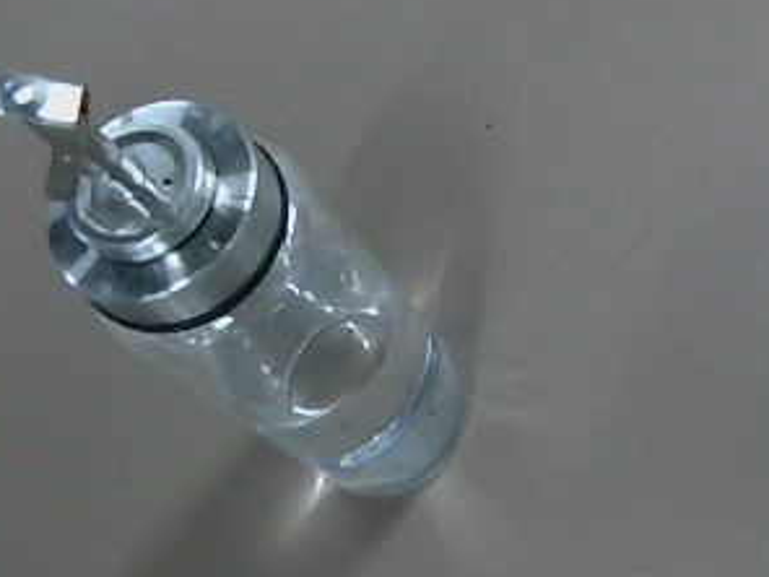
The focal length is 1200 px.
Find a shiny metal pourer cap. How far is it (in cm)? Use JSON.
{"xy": [170, 204], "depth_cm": 26.1}
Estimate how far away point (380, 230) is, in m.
0.44
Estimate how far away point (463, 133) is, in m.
0.45
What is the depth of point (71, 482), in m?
0.43
